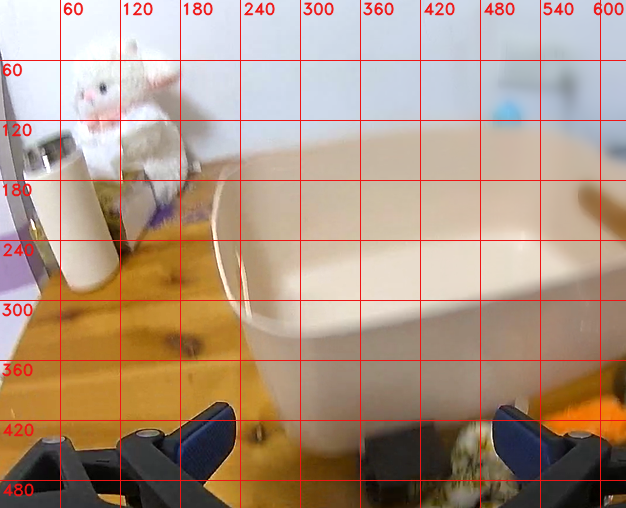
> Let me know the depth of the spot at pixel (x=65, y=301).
About 40.0 cm
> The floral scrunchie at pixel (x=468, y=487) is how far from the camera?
About 18.4 cm
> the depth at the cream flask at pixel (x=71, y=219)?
About 36.9 cm
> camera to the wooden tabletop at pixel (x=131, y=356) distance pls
About 32.6 cm
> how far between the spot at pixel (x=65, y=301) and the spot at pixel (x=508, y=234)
About 44.9 cm
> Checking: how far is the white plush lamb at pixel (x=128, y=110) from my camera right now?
About 49.5 cm
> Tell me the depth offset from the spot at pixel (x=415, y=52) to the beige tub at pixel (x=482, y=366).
About -41.1 cm
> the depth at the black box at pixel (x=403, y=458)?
About 20.0 cm
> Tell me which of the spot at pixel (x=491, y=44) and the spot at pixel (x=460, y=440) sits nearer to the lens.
The spot at pixel (x=460, y=440)
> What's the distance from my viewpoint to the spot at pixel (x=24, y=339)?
About 35.9 cm
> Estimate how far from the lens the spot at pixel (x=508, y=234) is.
About 39.2 cm
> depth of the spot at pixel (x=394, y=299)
About 34.5 cm
